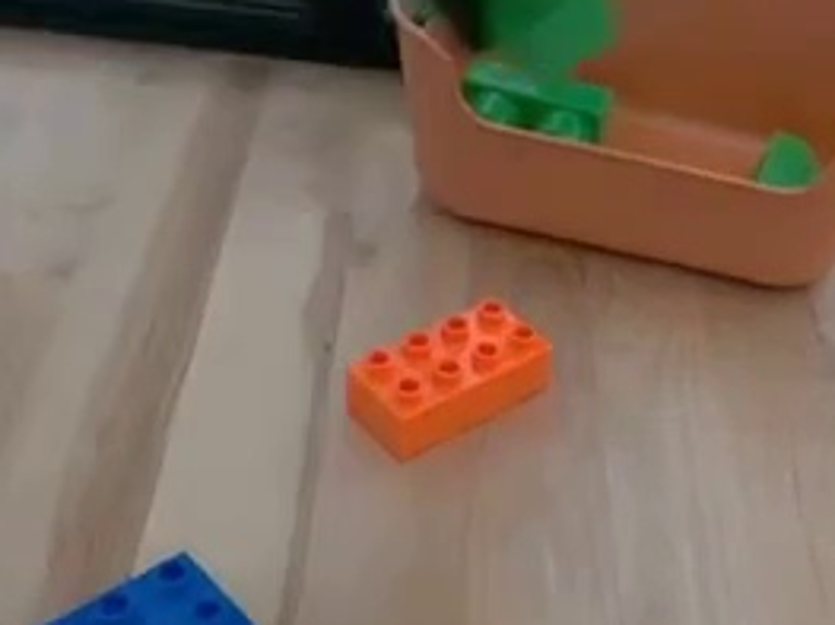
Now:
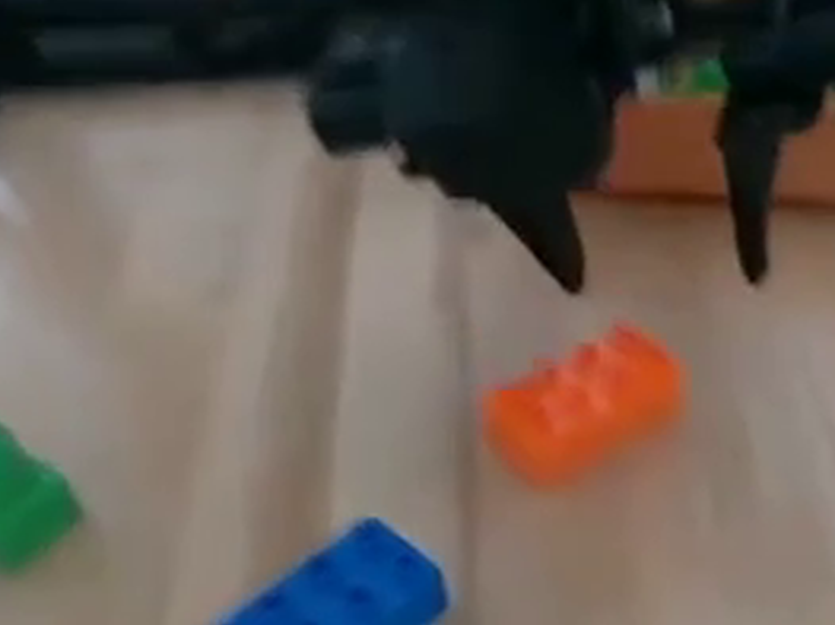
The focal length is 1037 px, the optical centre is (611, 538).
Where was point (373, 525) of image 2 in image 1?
[180, 561]
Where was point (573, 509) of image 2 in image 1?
[411, 566]
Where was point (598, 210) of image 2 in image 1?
[491, 243]
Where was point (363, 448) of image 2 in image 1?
[192, 469]
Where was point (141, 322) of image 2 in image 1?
out of view
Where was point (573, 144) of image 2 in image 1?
moved
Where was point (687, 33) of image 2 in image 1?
moved
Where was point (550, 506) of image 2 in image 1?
[387, 560]
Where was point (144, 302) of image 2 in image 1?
out of view
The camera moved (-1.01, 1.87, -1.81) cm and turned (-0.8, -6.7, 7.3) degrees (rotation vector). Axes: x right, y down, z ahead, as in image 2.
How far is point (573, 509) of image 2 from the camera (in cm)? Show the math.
Same point in image 1: (411, 566)
Lens distortion: small
Corrected for the turn = (411, 566) rotated by (0.8, 6.7, -7.3) degrees = (538, 568)
Shift in y = 568 - 509 = 59 px
Pixels from centre = 568 - 538 = 30 px
Depth = (focal length * move down - pixels from centre * move ahead) / shift = (1037 * 1.87 - 30 * (-1.81)) / 59 = (1939.19 - (-54.3)) / 59 = 1993.49 / 59 = 33.8 cm
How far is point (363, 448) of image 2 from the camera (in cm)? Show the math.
Same point in image 1: (192, 469)
Lens distortion: small
Corrected for the turn = (192, 469) rotated by (0.8, 6.7, -7.3) degrees = (321, 502)
Shift in y = 502 - 448 = 54 px
Pixels from centre = 502 - 538 = -36 px
Depth = (focal length * move down - pixels from centre * move ahead) / shift = (1037 * 1.87 - (-36) * (-1.81)) / 54 = (1939.19 - 65.16) / 54 = 1874.03 / 54 = 34.7 cm
